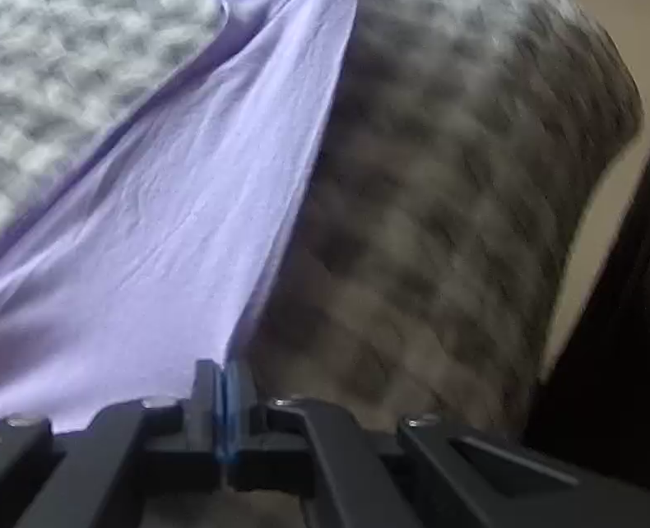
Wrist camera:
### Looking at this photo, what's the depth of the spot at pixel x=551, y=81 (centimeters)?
30.4

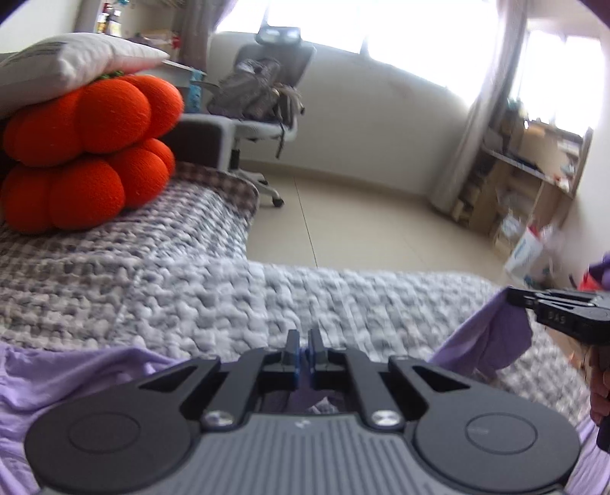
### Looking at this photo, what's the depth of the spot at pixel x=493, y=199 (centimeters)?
196.0

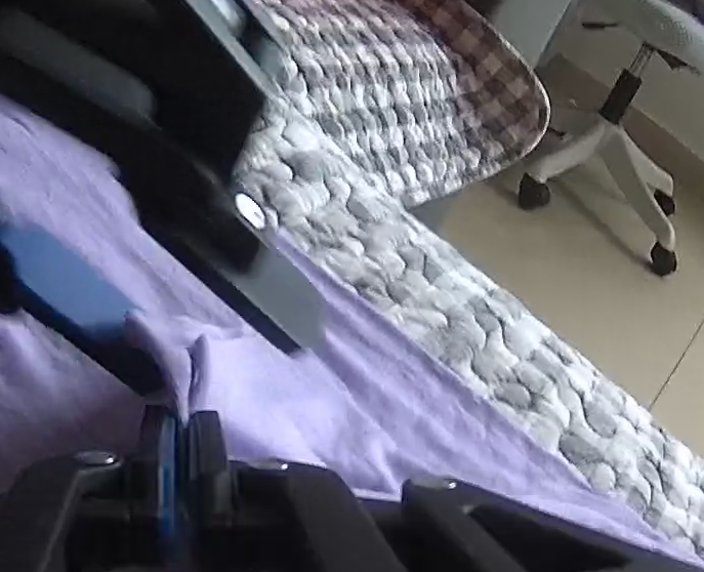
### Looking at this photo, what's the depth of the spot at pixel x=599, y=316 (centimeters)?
126.0

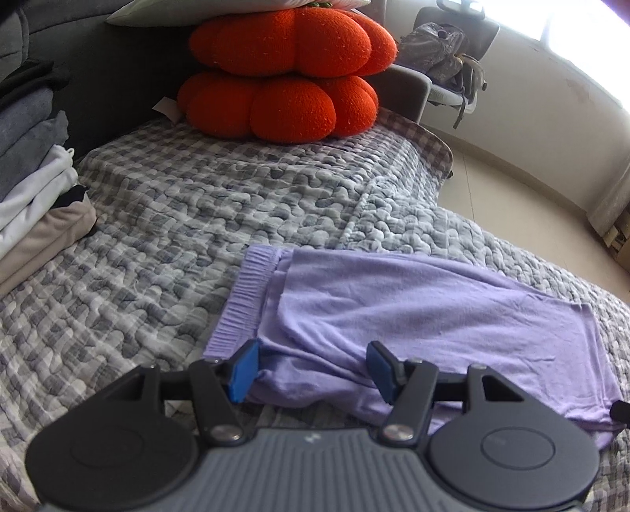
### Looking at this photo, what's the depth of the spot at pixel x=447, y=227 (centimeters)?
28.4

